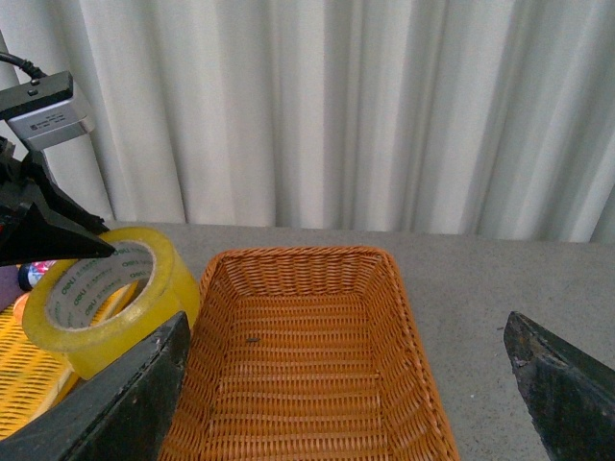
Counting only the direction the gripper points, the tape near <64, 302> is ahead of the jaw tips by 149 mm.
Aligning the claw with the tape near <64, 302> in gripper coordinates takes 194 mm to the left and 119 mm down.
